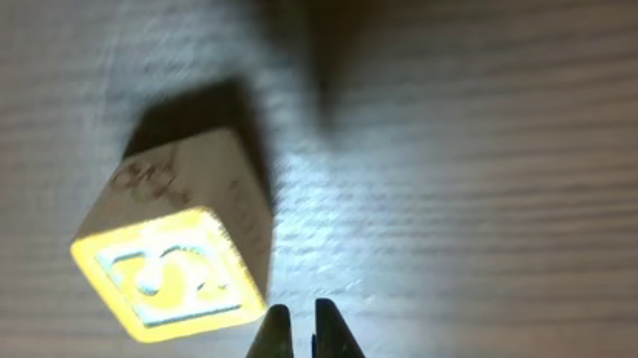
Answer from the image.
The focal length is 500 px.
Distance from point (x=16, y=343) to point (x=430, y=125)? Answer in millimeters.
approximately 142 mm
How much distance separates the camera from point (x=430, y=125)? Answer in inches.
approximately 4.4 in
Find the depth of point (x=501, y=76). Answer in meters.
approximately 0.105 m
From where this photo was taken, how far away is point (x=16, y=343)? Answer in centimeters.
approximately 15.3 cm
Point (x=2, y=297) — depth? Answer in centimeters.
approximately 14.1 cm
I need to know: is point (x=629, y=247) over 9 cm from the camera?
yes
